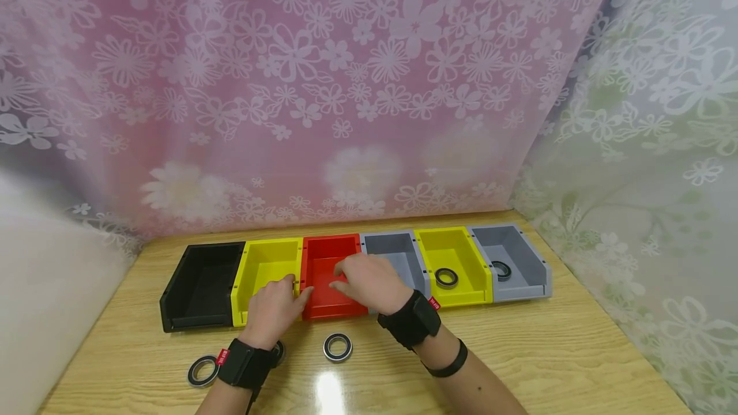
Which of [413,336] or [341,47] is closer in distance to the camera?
[413,336]

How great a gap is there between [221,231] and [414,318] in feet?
1.938

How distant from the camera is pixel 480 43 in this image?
435 millimetres

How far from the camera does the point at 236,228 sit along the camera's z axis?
722 millimetres

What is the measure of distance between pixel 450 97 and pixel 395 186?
238 mm

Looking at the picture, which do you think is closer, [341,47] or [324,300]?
[341,47]

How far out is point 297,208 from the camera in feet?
2.195

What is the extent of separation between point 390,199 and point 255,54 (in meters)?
0.416

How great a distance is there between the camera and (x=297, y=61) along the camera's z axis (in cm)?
44.0

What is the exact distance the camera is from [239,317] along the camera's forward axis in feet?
1.656

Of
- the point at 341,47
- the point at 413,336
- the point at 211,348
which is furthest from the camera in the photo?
the point at 211,348

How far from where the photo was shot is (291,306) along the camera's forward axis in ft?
1.450

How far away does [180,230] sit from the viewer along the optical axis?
715 millimetres

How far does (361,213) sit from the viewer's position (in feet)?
2.314

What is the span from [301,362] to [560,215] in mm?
658

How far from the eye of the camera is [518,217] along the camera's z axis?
2.563 ft

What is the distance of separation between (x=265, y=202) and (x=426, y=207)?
15.42 inches

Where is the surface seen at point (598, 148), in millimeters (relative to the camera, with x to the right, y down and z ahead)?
(415, -116, 490)

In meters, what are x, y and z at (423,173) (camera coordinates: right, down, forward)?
(0.134, -0.086, 0.626)

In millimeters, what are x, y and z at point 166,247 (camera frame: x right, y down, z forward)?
(-506, 113, 711)

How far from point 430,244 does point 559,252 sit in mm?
303

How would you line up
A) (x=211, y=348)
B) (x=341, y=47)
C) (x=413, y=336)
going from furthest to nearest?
1. (x=211, y=348)
2. (x=341, y=47)
3. (x=413, y=336)
